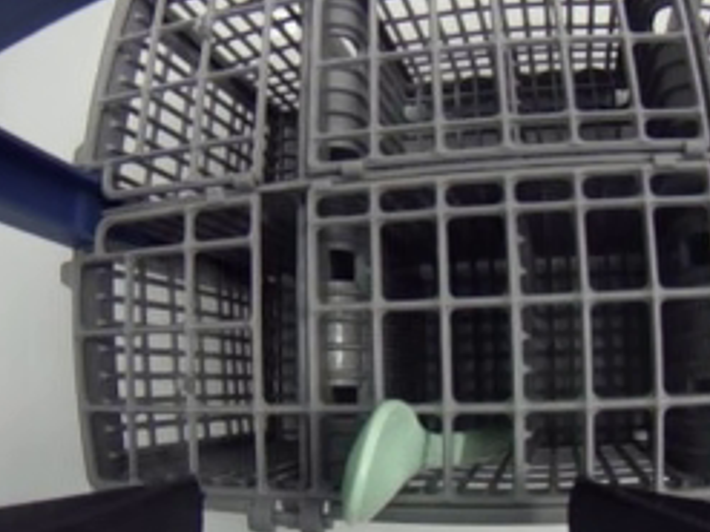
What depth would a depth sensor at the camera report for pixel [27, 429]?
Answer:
31.1 centimetres.
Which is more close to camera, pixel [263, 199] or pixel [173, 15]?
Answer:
Looks like pixel [263, 199].
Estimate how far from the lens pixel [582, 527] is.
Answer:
About 10.2 centimetres.
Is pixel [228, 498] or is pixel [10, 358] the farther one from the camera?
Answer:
Pixel [10, 358], I'd say.
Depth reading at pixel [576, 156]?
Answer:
Around 13.0 centimetres.
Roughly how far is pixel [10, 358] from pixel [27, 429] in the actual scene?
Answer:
Approximately 4.1 centimetres.
